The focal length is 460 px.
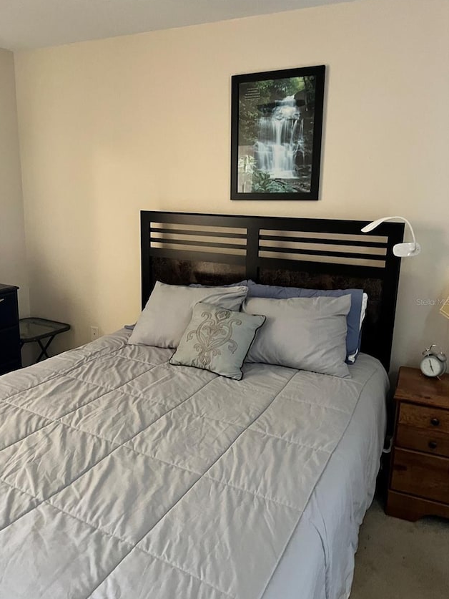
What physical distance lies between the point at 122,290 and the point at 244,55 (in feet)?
5.61

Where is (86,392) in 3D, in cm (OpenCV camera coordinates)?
(-59, 40, 196)

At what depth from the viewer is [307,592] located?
1.09 metres

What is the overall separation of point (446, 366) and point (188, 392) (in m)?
1.33

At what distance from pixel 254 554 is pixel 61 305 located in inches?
113

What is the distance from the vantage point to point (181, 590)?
0.99 meters

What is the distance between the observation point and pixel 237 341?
2.19 m

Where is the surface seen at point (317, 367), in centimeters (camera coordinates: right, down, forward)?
(44, 32, 217)

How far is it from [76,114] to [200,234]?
130 cm

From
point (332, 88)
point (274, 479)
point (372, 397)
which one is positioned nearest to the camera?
point (274, 479)

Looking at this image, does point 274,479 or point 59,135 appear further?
point 59,135

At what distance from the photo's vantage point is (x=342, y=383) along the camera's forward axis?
81.0 inches

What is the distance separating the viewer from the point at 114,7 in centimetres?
244

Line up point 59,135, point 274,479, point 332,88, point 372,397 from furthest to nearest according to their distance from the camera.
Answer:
point 59,135, point 332,88, point 372,397, point 274,479

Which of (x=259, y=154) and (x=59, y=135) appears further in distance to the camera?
(x=59, y=135)

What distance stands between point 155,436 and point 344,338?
3.52ft

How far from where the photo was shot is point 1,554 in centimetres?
108

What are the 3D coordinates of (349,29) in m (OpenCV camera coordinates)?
(0.64, -1.37, 2.34)

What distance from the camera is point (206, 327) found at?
2265mm

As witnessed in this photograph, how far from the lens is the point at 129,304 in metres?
3.29

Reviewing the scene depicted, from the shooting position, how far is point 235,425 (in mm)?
1691

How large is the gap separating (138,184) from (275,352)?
156cm

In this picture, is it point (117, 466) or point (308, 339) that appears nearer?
point (117, 466)
